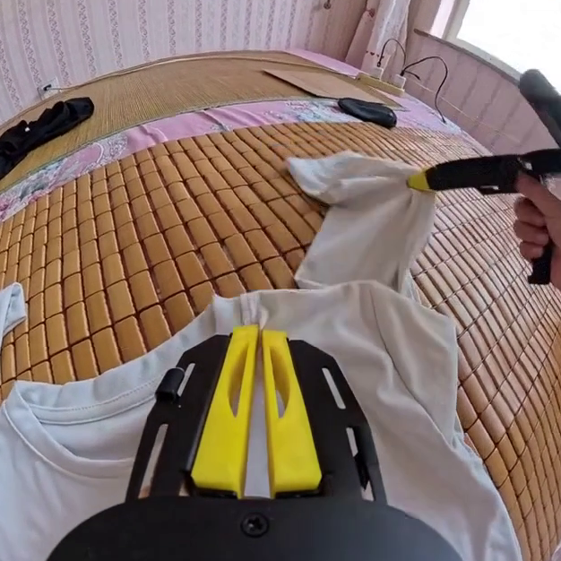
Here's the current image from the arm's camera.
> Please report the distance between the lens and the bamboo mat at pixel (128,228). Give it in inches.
~10.5 in.
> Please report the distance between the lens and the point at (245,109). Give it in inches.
~20.3 in.
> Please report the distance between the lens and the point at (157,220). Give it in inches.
~11.0 in.
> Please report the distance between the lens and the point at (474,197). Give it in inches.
~18.9 in.
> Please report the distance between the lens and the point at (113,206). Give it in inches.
~11.3 in.
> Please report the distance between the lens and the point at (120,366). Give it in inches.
~6.8 in.
